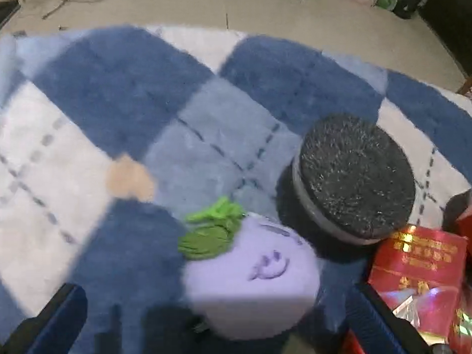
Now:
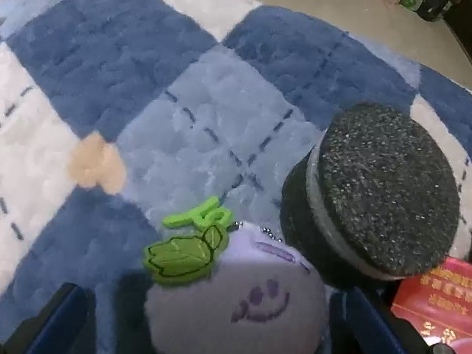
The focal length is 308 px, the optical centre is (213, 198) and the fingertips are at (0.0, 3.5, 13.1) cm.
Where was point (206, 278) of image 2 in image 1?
[226, 252]
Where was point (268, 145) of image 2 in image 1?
[263, 154]
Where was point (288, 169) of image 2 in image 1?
[280, 171]
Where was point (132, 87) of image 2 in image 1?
[149, 116]
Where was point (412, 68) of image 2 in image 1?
[380, 75]
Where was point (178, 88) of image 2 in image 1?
[186, 114]
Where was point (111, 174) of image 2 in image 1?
[142, 186]
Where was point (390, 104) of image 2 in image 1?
[358, 110]
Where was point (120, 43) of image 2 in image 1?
[133, 79]
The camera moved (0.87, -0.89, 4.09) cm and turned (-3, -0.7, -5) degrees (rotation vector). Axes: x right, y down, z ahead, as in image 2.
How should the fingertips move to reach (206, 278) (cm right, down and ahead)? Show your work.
Same point in image 1: (226, 252)
Lens distortion: small
Without the rotation = (226, 252) rotated by (3, 0.7, 5) degrees = (226, 237)
Shift in y = 237 - 278 = -41 px
Pixels from centre = 237 - 198 = 39 px
Depth = (focal length · move down - pixels from centre · move ahead) / shift = (308 · (-0.89) - 39 · 4.09) / (-41) = (-274.12 - 159.51) / (-41) = -433.63 / (-41) = 10.6 cm
Right of the camera = (x - centre x) · depth / focal length = (206 - 213) · 10.6 / 308 = -0.2 cm
Down from the camera = (y - centre y) · depth / focal length = (278 - 198) · 10.6 / 308 = 2.8 cm
Offset = (right, down, depth) - fingertips = (-0.2, 2.8, 10.6) - (0.0, 3.5, 13.1) = (-0.2, -0.7, -2.5) cm
Between the fingers? maybe
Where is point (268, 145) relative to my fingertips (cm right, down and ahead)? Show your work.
Same point in image 1: (263, 154)
Lens distortion: small
Without the rotation = (263, 154) rotated by (3, 0.7, 5) degrees = (272, 142)
Shift in x = 272 - 268 = 4 px, too small to triangulate
Estimated depth ≈ 15.2 cm
Right of the camera = (x - centre x) · depth / focal length = (268 - 213) · 15.2 / 308 = 2.7 cm
Down from the camera = (y - centre y) · depth / focal length = (145 - 198) · 15.2 / 308 = -2.6 cm
Offset = (right, down, depth) - fingertips = (2.7, -2.6, 15.2) - (0.0, 3.5, 13.1) = (2.7, -6.1, 2.1) cm
Between the fingers? no
